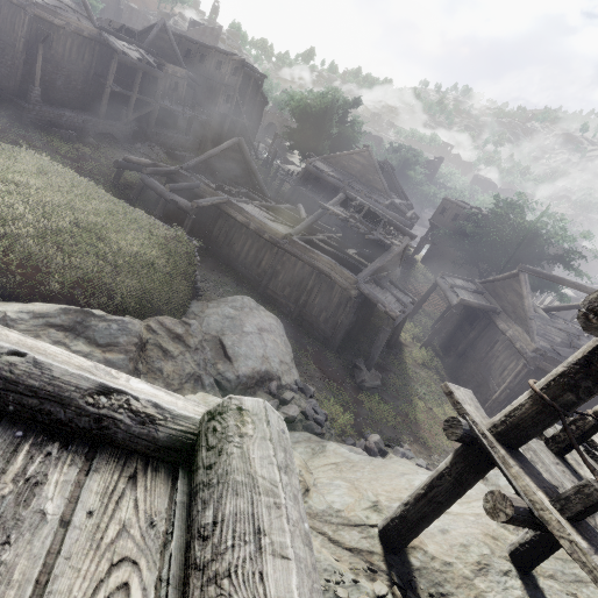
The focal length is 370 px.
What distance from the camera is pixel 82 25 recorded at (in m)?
24.0

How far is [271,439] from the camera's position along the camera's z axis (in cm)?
181

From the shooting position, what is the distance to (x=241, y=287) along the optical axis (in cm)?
2013

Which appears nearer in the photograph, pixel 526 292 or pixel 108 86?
pixel 526 292

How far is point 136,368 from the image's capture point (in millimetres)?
9478

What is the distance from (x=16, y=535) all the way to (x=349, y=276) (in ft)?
57.7

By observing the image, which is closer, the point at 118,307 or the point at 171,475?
the point at 171,475

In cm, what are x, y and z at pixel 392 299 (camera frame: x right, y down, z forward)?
(471, -4, 1936)

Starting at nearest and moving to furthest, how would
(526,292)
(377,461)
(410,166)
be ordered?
(377,461)
(526,292)
(410,166)

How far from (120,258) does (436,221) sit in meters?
38.3

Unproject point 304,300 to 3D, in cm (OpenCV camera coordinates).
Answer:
(23, 3, 1961)

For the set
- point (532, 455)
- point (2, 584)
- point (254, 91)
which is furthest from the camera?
point (254, 91)

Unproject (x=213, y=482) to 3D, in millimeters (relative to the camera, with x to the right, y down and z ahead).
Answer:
(-369, 773, 1630)

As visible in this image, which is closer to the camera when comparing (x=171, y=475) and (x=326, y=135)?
(x=171, y=475)

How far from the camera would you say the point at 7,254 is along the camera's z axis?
30.3 ft

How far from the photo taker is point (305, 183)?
119 ft

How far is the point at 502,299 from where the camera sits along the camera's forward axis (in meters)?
23.2

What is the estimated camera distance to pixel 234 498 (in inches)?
59.5

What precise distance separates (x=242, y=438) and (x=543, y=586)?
772cm

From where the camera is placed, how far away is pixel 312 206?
38.7 metres

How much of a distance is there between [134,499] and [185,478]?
0.85 ft

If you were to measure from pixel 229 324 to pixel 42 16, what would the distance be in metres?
24.8

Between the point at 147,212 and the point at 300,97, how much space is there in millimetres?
31992
